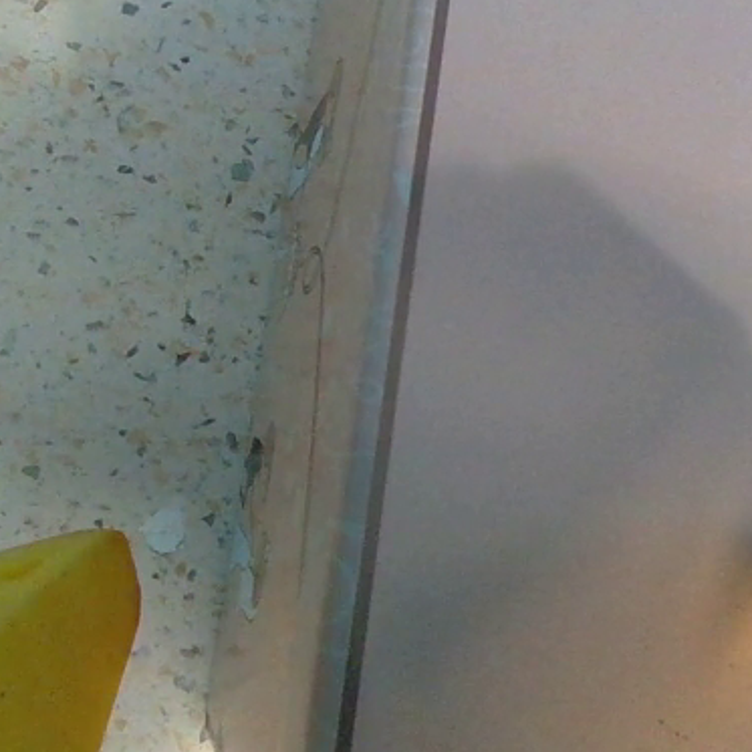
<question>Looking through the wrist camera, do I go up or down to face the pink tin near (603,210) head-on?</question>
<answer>up</answer>
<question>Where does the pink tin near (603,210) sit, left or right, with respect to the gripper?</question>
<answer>right</answer>
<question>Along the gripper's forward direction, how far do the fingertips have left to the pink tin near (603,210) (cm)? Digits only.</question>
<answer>2.1</answer>
